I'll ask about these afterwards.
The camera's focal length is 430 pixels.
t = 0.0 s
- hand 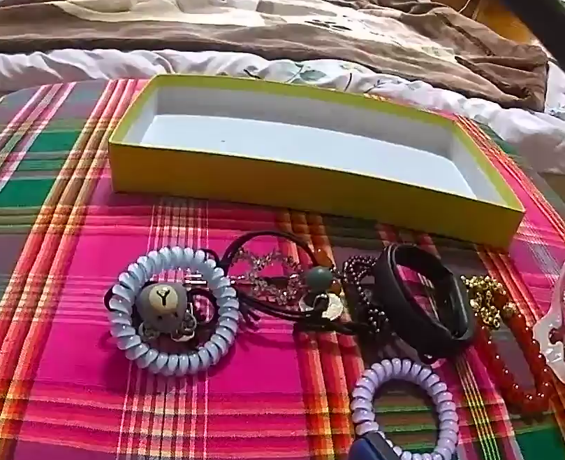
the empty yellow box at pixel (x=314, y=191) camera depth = 0.256 metres
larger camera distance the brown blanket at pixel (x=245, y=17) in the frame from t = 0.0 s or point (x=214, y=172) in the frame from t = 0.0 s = The brown blanket at pixel (x=245, y=17) in the frame from t = 0.0 s
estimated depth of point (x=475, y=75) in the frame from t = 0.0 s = 1.063 metres
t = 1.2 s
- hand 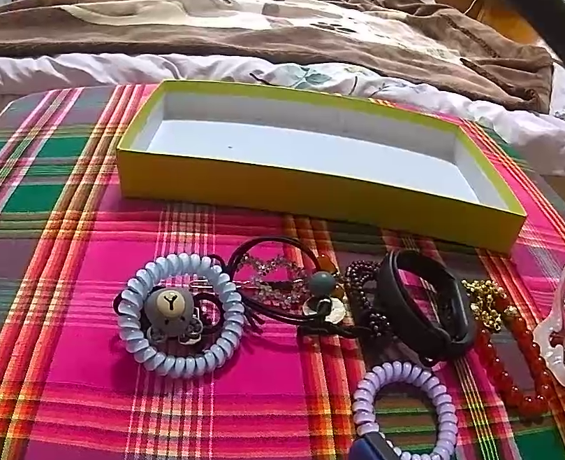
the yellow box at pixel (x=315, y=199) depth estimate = 0.262 metres
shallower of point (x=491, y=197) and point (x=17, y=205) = Point (x=17, y=205)
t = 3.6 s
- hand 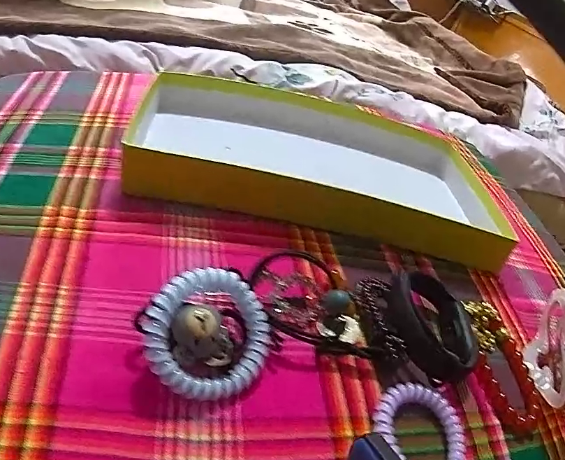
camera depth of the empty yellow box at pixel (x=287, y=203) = 0.254 metres
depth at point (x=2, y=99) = 0.319 metres
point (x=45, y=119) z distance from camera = 0.300 metres
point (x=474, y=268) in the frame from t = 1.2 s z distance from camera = 0.268 metres
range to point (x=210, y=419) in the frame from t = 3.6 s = 0.152 metres
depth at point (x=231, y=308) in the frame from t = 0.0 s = 0.177 metres
